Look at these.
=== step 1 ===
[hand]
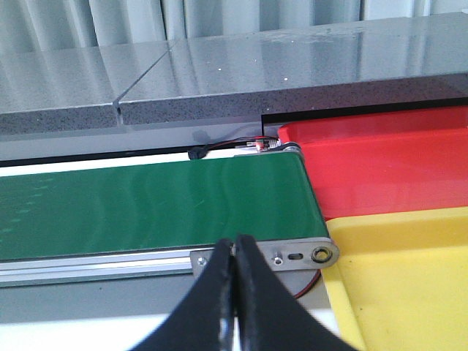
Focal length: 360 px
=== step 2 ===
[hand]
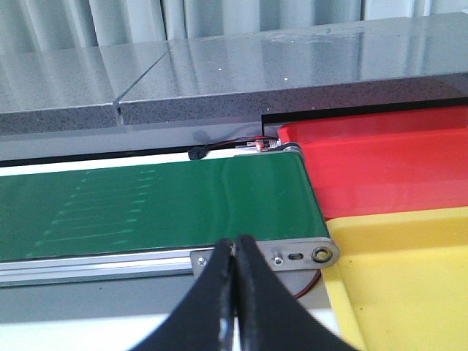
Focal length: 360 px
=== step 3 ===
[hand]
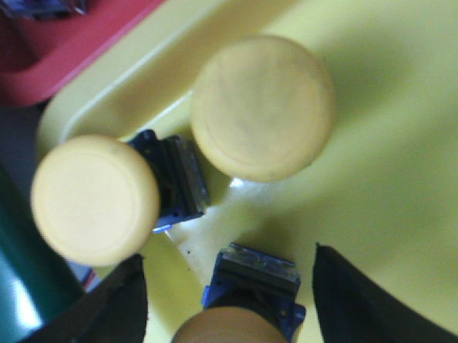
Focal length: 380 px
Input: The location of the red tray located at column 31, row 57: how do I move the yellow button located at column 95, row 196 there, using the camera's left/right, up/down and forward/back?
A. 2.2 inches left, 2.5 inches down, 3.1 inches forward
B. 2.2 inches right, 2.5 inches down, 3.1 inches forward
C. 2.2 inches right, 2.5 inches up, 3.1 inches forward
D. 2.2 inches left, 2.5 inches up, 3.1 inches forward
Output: D
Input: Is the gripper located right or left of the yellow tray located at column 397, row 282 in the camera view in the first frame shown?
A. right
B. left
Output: B
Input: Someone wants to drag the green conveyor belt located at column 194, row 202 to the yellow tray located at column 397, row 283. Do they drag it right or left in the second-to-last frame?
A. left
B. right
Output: B
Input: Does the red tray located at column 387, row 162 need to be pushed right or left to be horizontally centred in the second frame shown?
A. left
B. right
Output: A
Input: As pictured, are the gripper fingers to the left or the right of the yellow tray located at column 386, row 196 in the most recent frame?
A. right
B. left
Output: B
